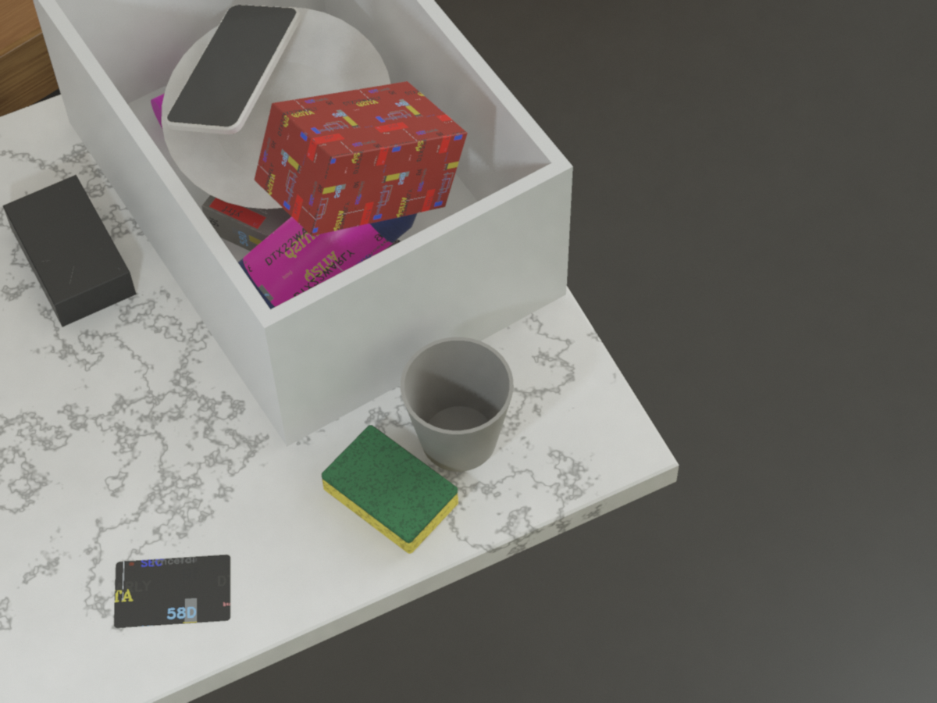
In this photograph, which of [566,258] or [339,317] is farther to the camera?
[566,258]

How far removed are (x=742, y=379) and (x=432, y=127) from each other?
1.204 m

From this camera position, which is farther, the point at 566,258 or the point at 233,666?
the point at 566,258

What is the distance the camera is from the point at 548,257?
151.4cm

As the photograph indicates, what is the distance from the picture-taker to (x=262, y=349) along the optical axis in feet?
4.604

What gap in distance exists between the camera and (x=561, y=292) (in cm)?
156.9

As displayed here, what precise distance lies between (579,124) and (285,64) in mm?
1196

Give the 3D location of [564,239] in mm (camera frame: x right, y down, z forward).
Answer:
(75, -87, 1507)

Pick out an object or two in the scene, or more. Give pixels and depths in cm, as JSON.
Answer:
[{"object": "card", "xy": [172, 591], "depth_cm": 144.0}, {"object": "sponge", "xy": [390, 488], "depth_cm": 145.7}]

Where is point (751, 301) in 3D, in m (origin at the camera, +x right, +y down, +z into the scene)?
(0.381, -0.067, 2.617)

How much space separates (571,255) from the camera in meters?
2.662

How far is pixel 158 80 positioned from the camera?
168.4 cm

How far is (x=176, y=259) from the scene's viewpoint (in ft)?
5.052

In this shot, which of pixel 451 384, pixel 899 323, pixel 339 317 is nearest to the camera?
pixel 339 317

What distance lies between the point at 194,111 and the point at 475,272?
0.273 m

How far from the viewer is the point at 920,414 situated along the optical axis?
2522 mm

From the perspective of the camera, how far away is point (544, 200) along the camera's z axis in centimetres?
144.6

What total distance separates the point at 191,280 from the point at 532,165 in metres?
0.284
